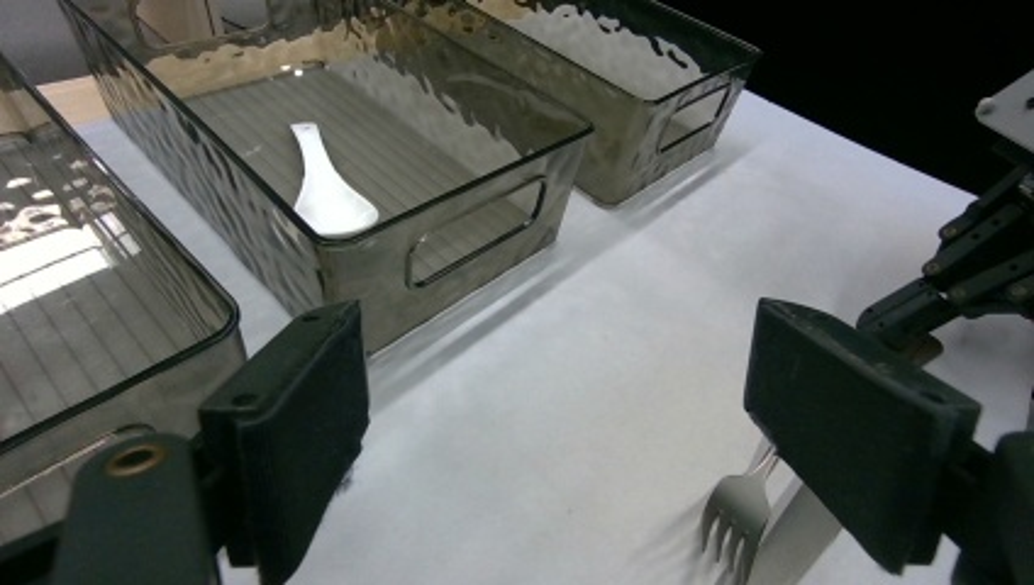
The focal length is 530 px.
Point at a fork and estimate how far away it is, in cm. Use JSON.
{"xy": [737, 505], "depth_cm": 21.8}
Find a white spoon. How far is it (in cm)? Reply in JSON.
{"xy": [335, 210], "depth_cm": 27.7}
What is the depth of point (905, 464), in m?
0.065
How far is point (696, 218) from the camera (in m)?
0.356
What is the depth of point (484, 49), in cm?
35.1
